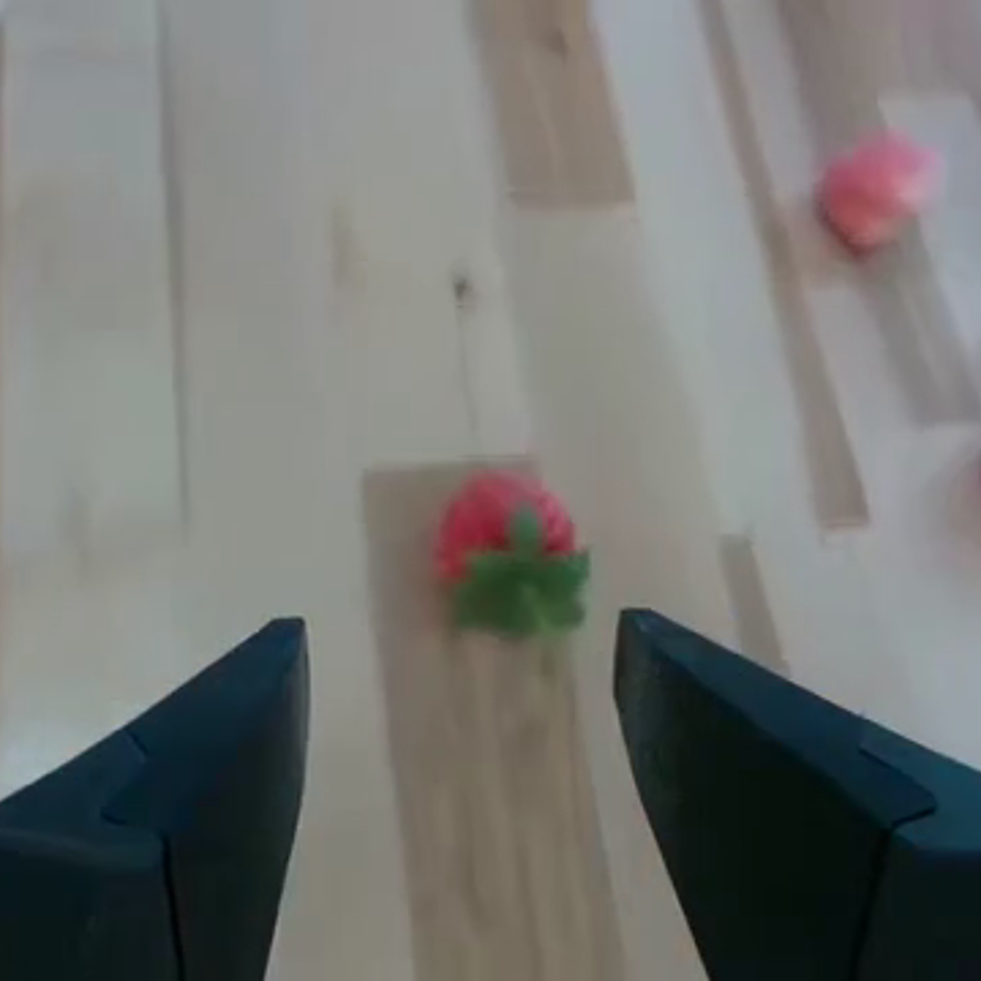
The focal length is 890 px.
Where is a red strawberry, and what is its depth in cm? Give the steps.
Position in the image: (510, 559)
Endpoints: (437, 554), (587, 554)
Span in the image = 587 - 437 = 150 px
Physical span: about 3.3 cm
Distance from the camera = focal length * physical span / span in the image = 890 * 3.3 / 150 = 19.6 cm
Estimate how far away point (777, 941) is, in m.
0.070
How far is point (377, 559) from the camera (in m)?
0.215
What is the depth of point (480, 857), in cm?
19.7
